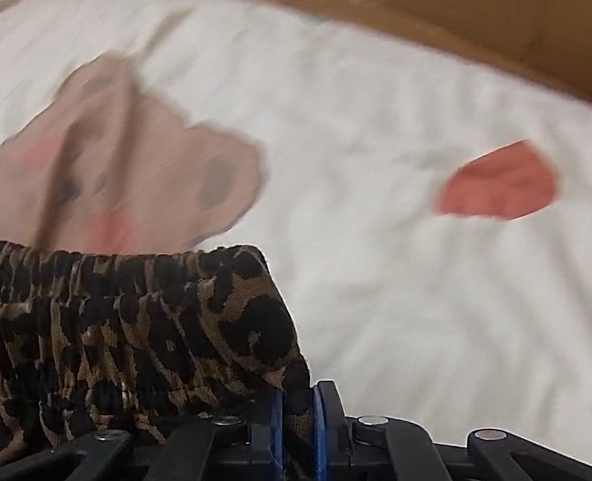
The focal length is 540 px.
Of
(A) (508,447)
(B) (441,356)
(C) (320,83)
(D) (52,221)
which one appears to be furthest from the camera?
(C) (320,83)

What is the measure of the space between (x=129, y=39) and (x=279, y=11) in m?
0.13

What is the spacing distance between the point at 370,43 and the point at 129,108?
18.8cm

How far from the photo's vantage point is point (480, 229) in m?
0.29

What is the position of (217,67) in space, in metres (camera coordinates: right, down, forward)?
(-0.059, -0.131, 0.389)

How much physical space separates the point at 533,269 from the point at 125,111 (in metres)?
0.29

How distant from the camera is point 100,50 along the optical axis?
416 mm

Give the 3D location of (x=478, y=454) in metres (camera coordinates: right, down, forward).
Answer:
(0.032, 0.037, 0.085)

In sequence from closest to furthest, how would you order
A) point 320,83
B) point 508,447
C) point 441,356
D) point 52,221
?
1. point 508,447
2. point 441,356
3. point 52,221
4. point 320,83

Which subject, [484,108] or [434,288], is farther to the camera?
[484,108]

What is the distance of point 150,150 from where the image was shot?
1.137 ft

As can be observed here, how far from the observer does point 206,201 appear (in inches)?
12.59

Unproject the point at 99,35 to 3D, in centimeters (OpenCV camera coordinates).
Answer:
(-17.3, -18.3, 43.0)

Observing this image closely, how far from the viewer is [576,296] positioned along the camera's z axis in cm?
26.5

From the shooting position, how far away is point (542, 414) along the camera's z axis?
0.23 m

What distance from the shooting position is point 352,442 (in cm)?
10.3

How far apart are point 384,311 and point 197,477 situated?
0.673 feet

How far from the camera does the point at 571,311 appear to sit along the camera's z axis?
0.26 metres

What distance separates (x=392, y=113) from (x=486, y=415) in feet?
0.67

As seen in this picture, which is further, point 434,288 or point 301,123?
point 301,123

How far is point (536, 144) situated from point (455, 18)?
151mm

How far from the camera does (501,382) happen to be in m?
0.25

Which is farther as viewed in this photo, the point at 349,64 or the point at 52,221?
the point at 349,64
